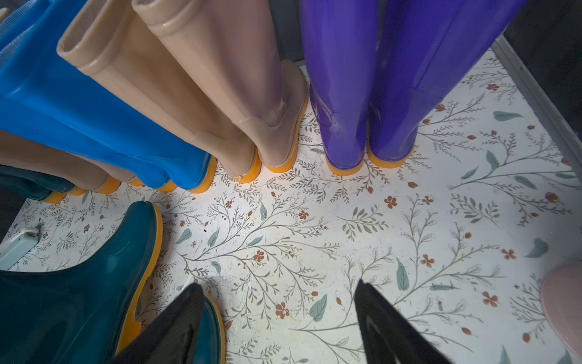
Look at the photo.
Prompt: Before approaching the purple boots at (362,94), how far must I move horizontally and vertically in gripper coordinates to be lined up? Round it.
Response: 3 inches to the right; 3 inches up

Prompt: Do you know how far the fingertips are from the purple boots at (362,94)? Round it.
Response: About 6 inches

